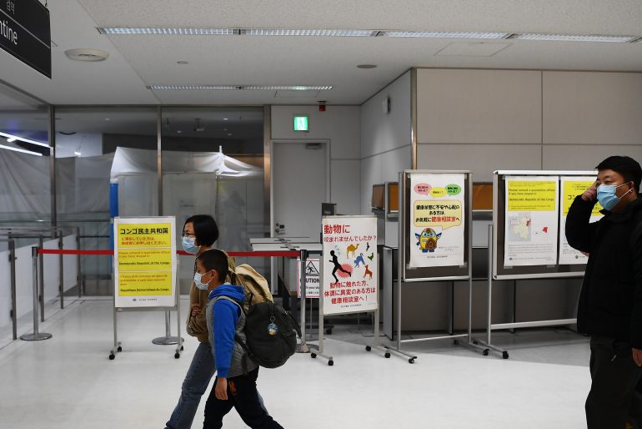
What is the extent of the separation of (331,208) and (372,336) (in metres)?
1.50

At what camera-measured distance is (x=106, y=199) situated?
375 inches

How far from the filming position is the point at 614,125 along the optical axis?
7.24 meters

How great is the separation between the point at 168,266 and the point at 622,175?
414cm

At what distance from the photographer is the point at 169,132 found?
960 cm

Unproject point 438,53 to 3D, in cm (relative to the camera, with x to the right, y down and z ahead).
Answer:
(120, -163, 624)

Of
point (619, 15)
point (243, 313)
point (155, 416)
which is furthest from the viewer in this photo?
point (619, 15)

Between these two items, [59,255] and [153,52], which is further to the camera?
[59,255]

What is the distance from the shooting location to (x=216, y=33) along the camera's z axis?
17.7 ft

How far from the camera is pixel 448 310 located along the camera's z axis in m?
6.87

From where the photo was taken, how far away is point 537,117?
23.2ft

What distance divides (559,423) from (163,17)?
13.8 ft

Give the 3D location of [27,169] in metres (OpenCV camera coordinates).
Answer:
(-4.41, -0.68, 9.13)

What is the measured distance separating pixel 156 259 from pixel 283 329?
10.4ft

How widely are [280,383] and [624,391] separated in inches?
105

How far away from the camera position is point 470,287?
6.24 metres

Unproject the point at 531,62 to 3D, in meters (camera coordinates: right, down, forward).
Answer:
(2.28, -1.65, 6.69)

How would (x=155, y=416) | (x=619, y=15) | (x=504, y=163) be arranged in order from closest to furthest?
(x=155, y=416) → (x=619, y=15) → (x=504, y=163)

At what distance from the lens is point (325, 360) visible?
18.5 ft

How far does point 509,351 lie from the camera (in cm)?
608

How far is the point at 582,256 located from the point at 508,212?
98 cm

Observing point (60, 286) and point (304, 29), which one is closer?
point (304, 29)

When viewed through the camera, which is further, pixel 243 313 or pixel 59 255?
pixel 59 255
